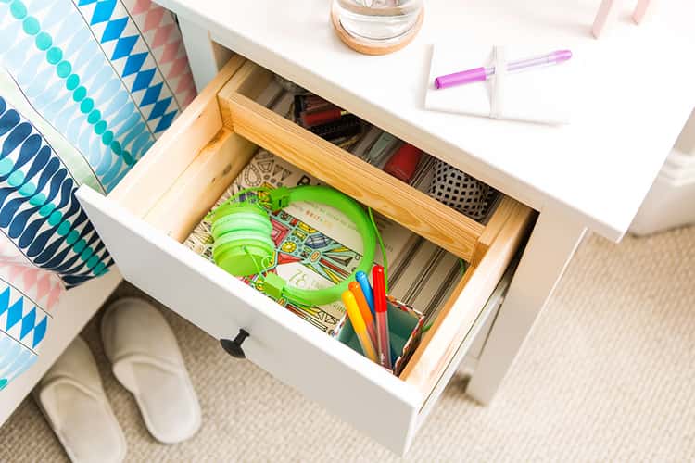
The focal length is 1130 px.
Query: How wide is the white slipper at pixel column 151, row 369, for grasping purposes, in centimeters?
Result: Approximately 9.5 cm.
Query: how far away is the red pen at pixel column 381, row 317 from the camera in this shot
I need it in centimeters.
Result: Approximately 120.8 cm.
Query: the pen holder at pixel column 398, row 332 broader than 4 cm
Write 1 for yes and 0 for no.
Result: 1
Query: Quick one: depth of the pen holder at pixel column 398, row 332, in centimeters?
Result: Approximately 129.6 cm.
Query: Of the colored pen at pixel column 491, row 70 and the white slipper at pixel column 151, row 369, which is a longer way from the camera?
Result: The white slipper.
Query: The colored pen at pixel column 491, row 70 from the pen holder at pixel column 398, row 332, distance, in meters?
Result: Approximately 0.338 m.
